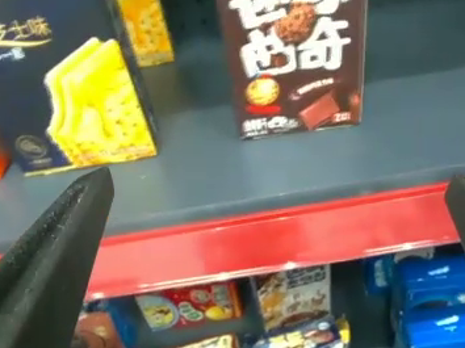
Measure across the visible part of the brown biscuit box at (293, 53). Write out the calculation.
Real size ~ 9.0 cm
Edge pixels: (227, 53), (364, 53)
Apparent size = 364 - 227 = 137 px
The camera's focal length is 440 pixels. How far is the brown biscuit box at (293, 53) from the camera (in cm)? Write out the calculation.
Distance from the camera = focal length * real size / apparent size = 440 * 9.0 / 137 = 28.9 cm
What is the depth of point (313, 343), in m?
0.472
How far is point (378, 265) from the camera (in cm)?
64.3
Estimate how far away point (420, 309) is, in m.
0.534
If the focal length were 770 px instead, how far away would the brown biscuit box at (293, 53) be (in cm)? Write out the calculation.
Distance from the camera = focal length * real size / apparent size = 770 * 9.0 / 137 = 50.6 cm
